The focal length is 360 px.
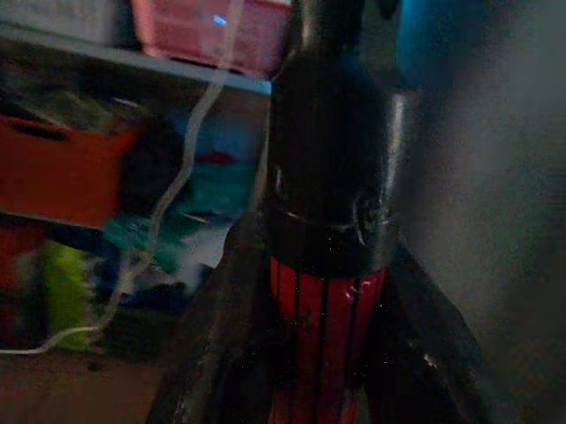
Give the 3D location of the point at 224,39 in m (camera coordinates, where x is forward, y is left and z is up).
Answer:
(0.610, 0.104, 0.296)

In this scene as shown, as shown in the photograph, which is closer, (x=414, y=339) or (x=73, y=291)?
(x=414, y=339)

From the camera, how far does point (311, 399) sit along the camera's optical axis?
0.068 metres

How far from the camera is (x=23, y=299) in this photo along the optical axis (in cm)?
81.3

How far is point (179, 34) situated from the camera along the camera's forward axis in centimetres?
60.9

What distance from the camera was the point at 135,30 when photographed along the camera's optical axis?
69.6cm

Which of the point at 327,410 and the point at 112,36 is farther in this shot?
the point at 112,36

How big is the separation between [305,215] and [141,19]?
0.679 metres

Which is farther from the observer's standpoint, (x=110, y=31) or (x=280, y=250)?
(x=110, y=31)

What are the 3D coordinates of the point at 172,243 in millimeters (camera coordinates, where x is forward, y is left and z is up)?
(690, 217, -60)

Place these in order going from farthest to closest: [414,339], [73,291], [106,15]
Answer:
[73,291] → [106,15] → [414,339]

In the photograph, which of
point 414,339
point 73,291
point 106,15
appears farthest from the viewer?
point 73,291

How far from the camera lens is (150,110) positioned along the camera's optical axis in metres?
0.851

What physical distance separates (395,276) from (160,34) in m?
0.672

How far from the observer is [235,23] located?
0.597m

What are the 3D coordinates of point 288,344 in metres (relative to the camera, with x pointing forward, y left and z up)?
(0.064, -0.001, -0.024)

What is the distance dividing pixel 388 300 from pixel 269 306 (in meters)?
0.021

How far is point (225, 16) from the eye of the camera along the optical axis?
0.593 m

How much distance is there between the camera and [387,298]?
0.063 meters

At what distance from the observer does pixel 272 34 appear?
608 mm

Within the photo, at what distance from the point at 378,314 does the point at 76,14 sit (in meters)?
0.740

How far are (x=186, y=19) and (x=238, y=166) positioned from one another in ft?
1.244

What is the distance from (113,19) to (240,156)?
0.451 m
